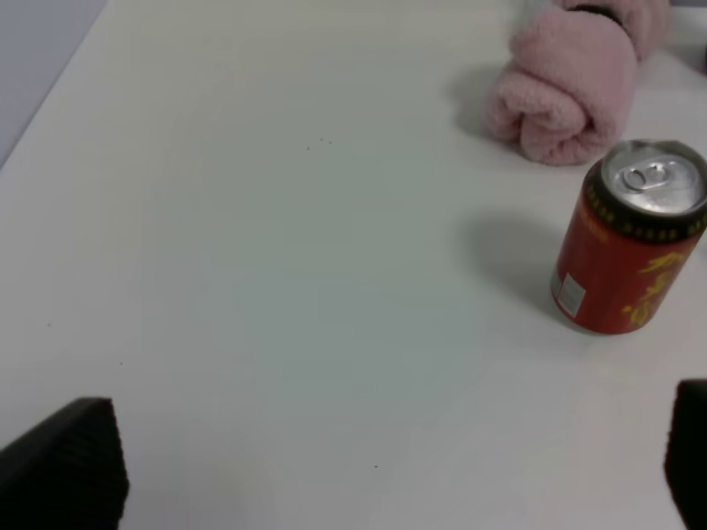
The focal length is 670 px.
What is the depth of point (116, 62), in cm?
60.2
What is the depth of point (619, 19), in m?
0.51
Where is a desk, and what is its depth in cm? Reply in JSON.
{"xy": [277, 277], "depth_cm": 45.1}
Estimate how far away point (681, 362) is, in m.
0.41
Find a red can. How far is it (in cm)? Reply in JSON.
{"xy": [625, 254], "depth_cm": 35.4}
